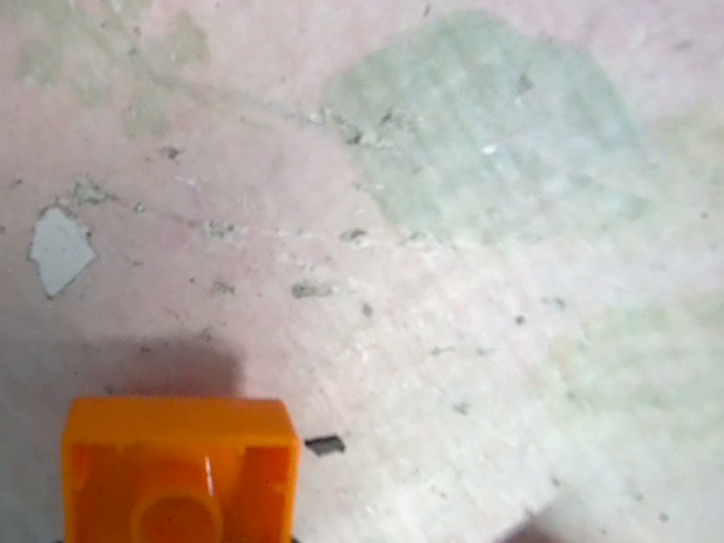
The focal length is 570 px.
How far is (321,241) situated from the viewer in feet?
0.287

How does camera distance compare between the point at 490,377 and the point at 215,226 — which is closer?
the point at 215,226

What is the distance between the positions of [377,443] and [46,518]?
0.183 ft

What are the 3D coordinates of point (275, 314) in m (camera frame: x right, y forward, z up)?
(-0.014, 0.088, -0.006)

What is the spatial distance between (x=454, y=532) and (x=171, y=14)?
92 millimetres

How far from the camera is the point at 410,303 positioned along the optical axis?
95mm

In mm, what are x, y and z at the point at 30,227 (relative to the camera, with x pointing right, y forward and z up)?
(-47, 72, 6)

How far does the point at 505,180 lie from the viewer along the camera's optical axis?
0.308 feet

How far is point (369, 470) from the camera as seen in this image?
0.335 feet

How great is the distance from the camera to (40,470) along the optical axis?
0.272 ft

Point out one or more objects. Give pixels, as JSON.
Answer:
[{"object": "orange lego", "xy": [178, 498]}]

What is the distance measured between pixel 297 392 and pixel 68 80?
5.7 cm

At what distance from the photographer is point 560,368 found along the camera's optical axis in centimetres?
10.7

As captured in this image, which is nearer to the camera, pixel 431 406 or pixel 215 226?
pixel 215 226

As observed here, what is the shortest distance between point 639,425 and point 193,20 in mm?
95

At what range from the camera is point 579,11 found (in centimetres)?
9.0

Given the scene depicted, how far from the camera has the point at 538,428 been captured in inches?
4.32

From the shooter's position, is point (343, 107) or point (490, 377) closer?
point (343, 107)
